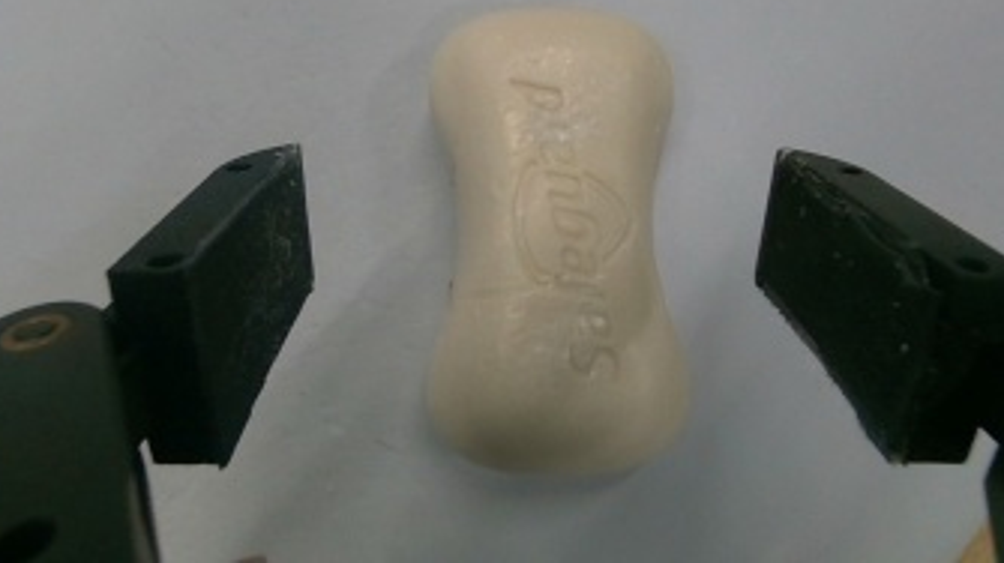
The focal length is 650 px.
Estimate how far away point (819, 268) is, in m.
0.091
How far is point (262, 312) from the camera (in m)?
0.088
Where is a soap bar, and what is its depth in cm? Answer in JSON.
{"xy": [558, 378], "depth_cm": 11.7}
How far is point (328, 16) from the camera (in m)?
0.158
